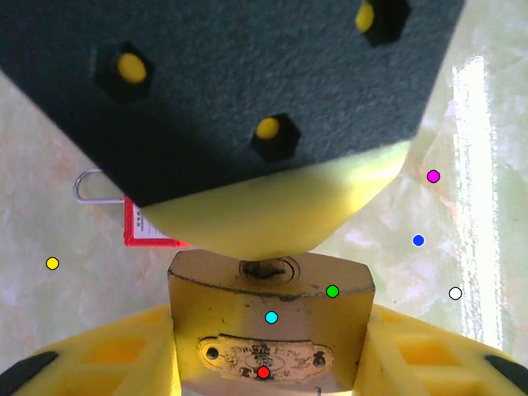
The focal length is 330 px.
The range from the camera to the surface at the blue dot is 20.0 centimeters.
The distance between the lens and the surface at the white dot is 19.3 centimeters.
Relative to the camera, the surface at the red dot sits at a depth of 7.8 centimeters.
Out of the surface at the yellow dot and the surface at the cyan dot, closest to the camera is the surface at the cyan dot.
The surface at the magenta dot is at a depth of 20.0 centimeters.
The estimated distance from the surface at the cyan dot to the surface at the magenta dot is 17.0 centimeters.
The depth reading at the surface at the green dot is 7.0 centimeters.
